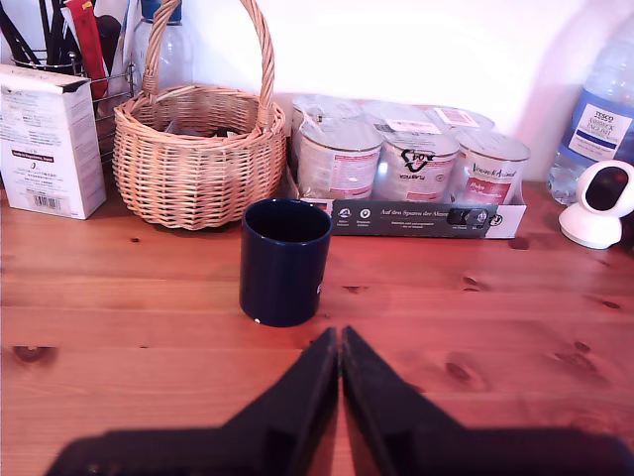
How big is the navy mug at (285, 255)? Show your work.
Actual size ≈ 12.3 cm
Opposite edges: (283, 327), (288, 199)
Size in the image = √((288 − 283)² + (327 − 199)²) = 128 px
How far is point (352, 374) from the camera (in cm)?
10.1
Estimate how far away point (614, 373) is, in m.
0.432
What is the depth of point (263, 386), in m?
0.368
